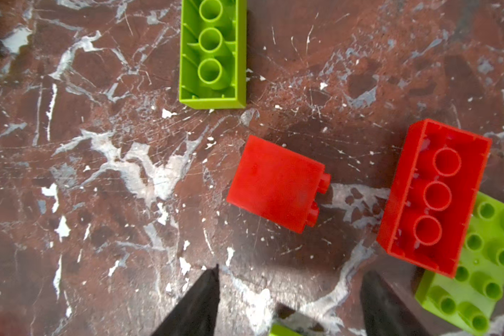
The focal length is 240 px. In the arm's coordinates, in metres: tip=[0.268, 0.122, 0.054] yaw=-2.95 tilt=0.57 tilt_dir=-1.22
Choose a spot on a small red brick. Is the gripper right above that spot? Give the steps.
Small red brick: pixel (277, 183)
Spot straight below the gripper: (292, 244)
Error right in the image ≈ -0.005 m
Error up in the image ≈ 0.034 m
Image right, in the arm's axes = (cos(yaw), sin(yaw)) = (cos(-2.95), sin(-2.95)) = (-0.982, -0.190)
Image up, in the arm's axes = (-sin(yaw), cos(yaw)) = (0.190, -0.982)
Move = error right × image right + error up × image up = -0.005 × (-0.982, -0.190) + 0.034 × (0.190, -0.982) = (0.011, -0.032) m
New position = tip + move = (0.268, 0.122) + (0.011, -0.032) = (0.279, 0.090) m
Length of the move = √(0.011² + (-0.032)²) = 0.034 m
Lined up (within 0.02 m)? 0.034 ≥ 0.02, so no
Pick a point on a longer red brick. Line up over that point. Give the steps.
Longer red brick: pixel (435, 198)
Spot straight below the gripper: (292, 244)
Error right in the image ≈ 0.072 m
Error up in the image ≈ 0.027 m
Image right, in the arm's axes = (cos(yaw), sin(yaw)) = (cos(-2.95), sin(-2.95)) = (-0.982, -0.190)
Image up, in the arm's axes = (-sin(yaw), cos(yaw)) = (0.190, -0.982)
Move = error right × image right + error up × image up = 0.072 × (-0.982, -0.190) + 0.027 × (0.190, -0.982) = (-0.066, -0.040) m
New position = tip + move = (0.268, 0.122) + (-0.066, -0.040) = (0.202, 0.082) m
Length of the move = √((-0.066)² + (-0.040)²) = 0.077 m
Already lined up (within 0.02 m)? 0.077 ≥ 0.02, so no
